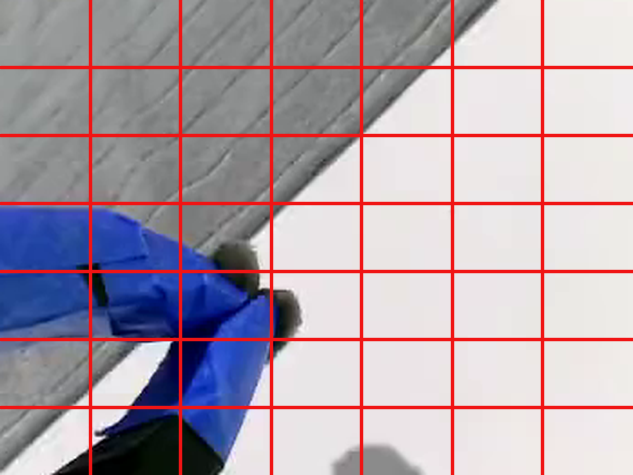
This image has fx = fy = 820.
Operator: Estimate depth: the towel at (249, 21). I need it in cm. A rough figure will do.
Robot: 27 cm
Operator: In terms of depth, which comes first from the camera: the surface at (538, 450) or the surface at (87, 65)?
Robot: the surface at (538, 450)
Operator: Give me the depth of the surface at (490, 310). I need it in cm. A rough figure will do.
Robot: 18 cm
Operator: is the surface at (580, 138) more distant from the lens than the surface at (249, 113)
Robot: no
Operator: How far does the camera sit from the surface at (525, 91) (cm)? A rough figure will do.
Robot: 19 cm
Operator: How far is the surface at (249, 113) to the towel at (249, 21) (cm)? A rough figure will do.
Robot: 4 cm
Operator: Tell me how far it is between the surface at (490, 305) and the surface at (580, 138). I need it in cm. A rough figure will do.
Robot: 4 cm
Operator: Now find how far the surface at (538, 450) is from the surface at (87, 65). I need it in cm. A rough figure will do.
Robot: 23 cm
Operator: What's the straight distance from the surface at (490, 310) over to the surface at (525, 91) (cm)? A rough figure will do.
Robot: 5 cm
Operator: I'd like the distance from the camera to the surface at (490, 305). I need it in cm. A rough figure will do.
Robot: 18 cm
